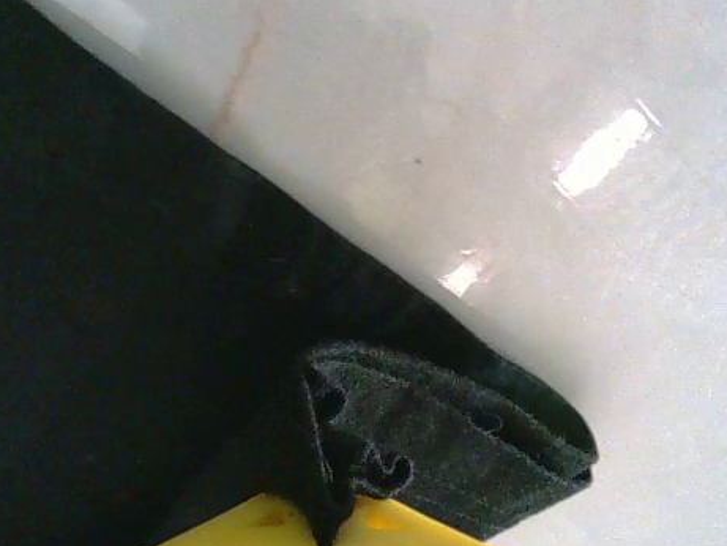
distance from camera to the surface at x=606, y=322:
135 mm
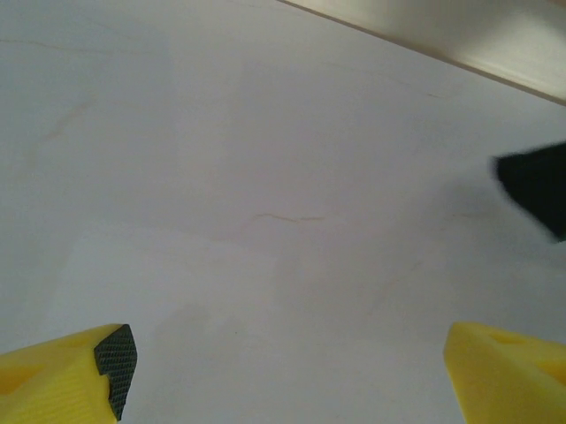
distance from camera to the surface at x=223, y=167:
367 mm
